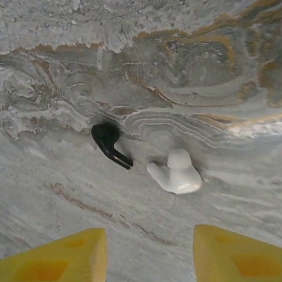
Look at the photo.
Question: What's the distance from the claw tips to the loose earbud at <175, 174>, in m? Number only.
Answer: 0.051

